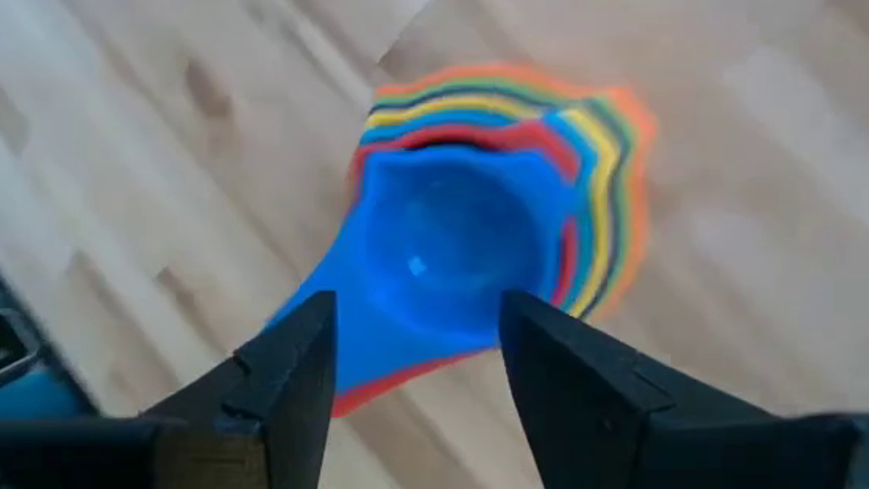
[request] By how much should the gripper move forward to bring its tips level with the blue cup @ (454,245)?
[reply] Approx. 1.4 inches
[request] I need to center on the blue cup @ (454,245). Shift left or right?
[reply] Right
